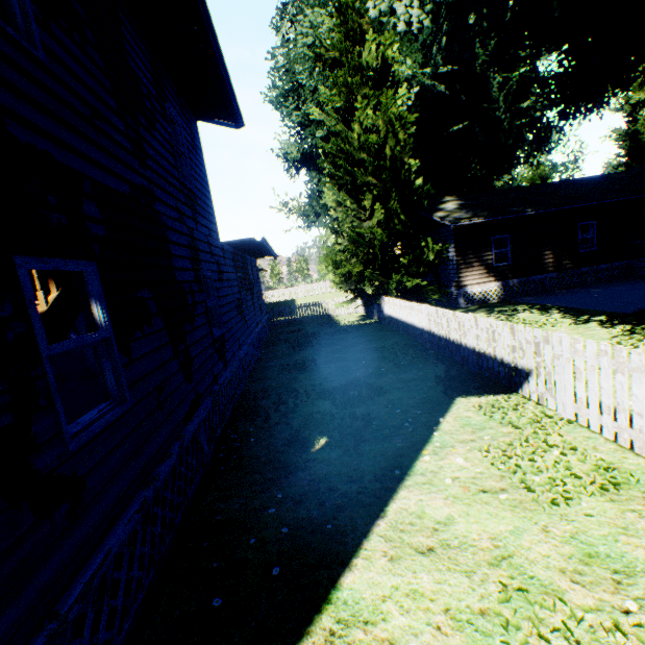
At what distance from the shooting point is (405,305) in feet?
42.6

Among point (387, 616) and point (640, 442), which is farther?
point (640, 442)

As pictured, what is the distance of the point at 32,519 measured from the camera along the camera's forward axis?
7.51 ft

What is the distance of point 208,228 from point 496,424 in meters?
8.11

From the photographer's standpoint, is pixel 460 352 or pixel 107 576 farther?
pixel 460 352

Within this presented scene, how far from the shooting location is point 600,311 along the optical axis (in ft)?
41.7

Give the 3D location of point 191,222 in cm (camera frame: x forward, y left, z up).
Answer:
(737, 292, 222)

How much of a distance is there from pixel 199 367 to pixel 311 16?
103ft

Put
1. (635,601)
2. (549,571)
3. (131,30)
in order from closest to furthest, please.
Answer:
(635,601) < (549,571) < (131,30)

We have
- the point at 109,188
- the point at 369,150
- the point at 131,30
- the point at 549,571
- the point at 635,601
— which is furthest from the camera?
the point at 369,150

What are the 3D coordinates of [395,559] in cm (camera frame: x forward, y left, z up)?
(355, -77, -251)

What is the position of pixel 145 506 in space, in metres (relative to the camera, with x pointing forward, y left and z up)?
(3.83, 2.03, -2.11)

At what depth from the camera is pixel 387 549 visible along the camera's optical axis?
3.68 m

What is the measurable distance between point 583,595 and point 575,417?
11.7ft

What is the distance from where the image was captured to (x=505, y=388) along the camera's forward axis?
283 inches

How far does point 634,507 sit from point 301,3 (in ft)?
159

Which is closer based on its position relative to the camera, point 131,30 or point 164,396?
point 164,396

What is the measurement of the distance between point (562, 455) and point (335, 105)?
16.9 metres

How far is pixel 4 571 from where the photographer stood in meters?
2.04

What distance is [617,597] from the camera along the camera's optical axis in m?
2.84

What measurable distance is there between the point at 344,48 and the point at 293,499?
1781 cm

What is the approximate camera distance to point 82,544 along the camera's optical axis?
270 cm

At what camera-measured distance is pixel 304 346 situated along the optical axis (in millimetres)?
14834
